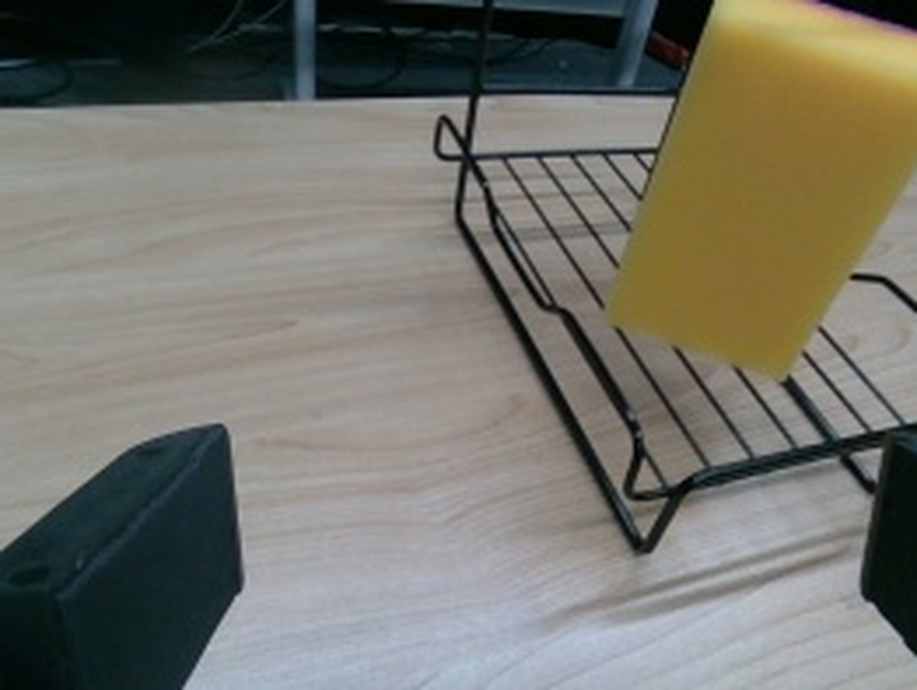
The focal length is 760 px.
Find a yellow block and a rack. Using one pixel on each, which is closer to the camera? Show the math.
Yellow block: at (824, 92), depth ≈ 20.2 cm
Rack: at (684, 425), depth ≈ 29.9 cm
Compare the depths: 20.2 < 29.9
Answer: yellow block
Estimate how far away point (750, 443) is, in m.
0.30
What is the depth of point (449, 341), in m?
0.31
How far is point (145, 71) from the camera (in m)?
1.61
